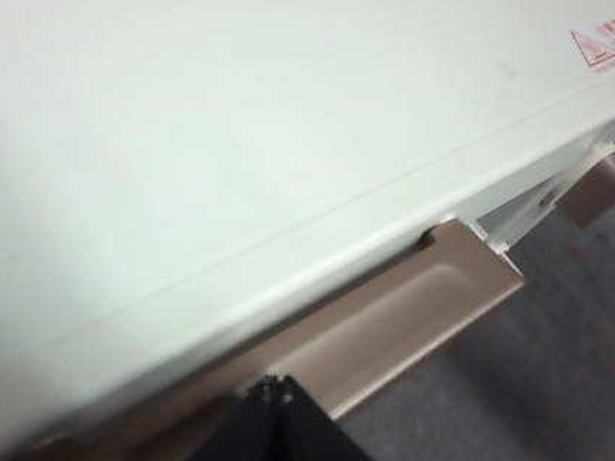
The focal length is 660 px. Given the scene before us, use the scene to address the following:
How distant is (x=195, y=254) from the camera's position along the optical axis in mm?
145

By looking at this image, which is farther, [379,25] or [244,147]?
[379,25]

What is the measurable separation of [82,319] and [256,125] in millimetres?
69

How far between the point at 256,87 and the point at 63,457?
104mm

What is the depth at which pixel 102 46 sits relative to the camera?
17.1 centimetres

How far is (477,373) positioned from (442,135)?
0.823 feet

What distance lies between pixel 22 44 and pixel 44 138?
1.19 inches

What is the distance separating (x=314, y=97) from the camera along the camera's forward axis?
18.4 centimetres

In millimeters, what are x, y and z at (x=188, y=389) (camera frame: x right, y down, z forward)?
(-25, 33, 137)

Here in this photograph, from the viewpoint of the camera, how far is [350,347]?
153mm

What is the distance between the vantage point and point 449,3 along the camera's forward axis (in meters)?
0.228

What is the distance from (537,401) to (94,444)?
34.1cm

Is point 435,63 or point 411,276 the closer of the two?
point 411,276

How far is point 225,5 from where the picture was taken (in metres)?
0.194

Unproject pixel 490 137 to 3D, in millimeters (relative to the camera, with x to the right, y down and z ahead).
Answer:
(53, -27, 196)

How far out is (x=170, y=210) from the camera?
14.9 cm

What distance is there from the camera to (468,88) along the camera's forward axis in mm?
206

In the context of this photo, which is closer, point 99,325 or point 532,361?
point 99,325

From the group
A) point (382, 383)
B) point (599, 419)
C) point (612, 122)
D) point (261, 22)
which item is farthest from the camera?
point (599, 419)

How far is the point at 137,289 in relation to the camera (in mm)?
136

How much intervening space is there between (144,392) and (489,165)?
11.3 centimetres

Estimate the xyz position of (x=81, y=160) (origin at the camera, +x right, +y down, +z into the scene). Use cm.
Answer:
(-5.1, -1.6, 14.9)

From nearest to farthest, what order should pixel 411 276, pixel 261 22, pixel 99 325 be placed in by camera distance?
1. pixel 99 325
2. pixel 411 276
3. pixel 261 22
